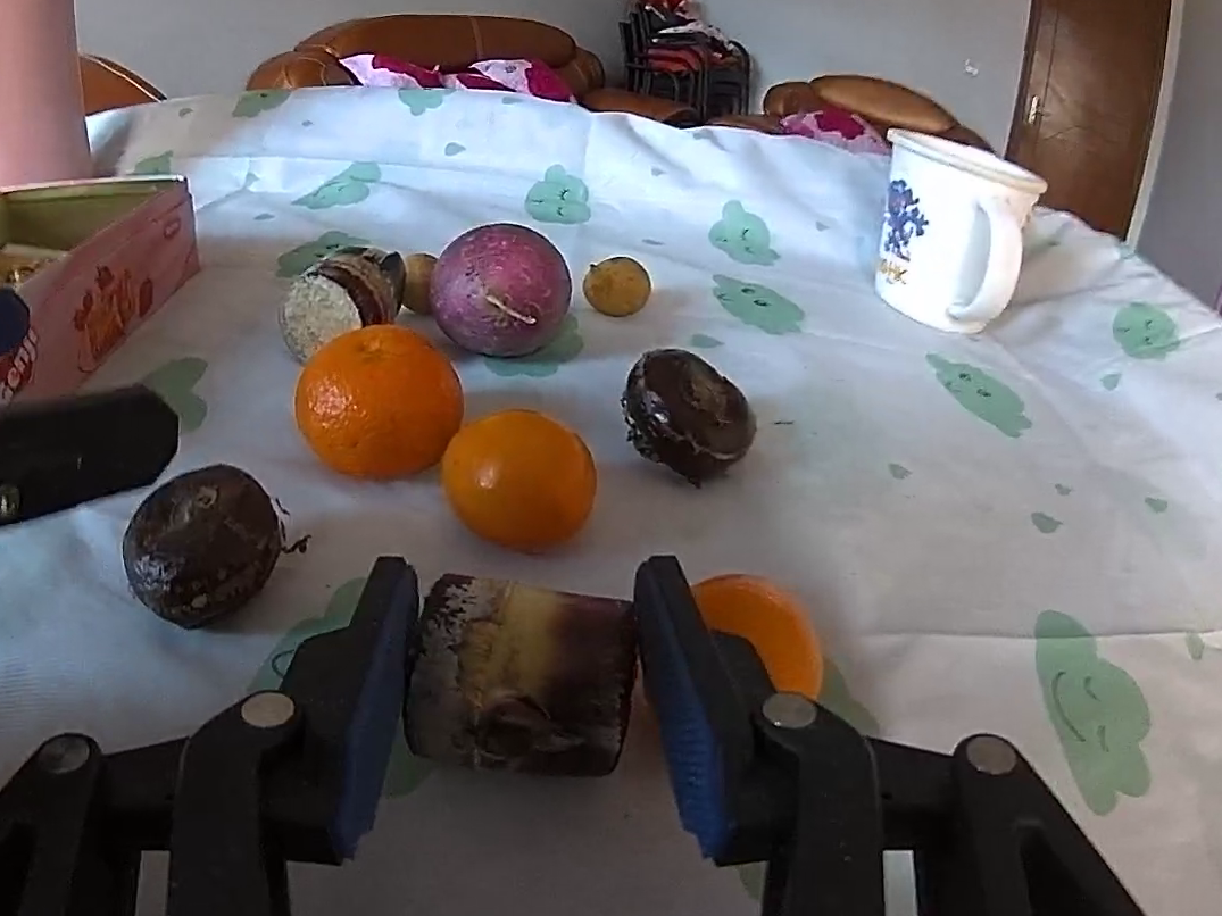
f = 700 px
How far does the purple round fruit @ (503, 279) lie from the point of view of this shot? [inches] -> It's 9.3in away.
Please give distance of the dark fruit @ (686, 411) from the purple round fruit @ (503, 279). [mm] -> It's about 80mm.
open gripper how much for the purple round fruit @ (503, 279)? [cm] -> Approximately 5.1cm.
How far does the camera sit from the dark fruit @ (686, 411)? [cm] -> Maybe 19.8cm.
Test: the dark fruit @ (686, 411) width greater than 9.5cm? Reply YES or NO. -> NO
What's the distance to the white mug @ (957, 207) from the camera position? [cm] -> Its depth is about 29.8cm.
